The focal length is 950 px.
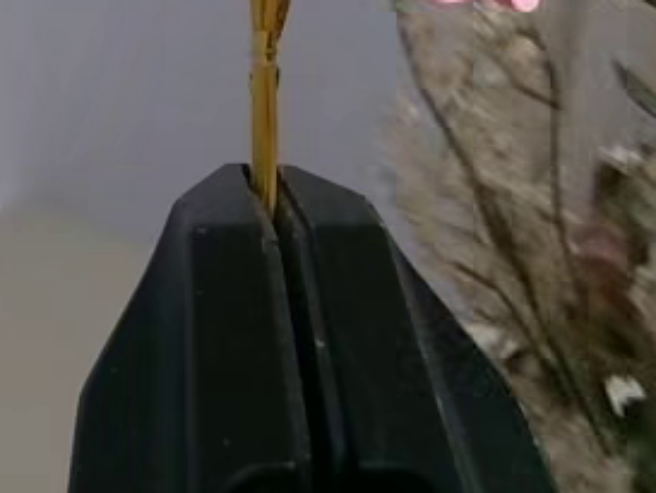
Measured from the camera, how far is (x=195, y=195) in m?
0.09

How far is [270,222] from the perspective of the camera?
83 mm

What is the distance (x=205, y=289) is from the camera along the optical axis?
7.3 centimetres

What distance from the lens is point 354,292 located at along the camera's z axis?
74 millimetres

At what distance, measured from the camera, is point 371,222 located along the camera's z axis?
3.23 inches
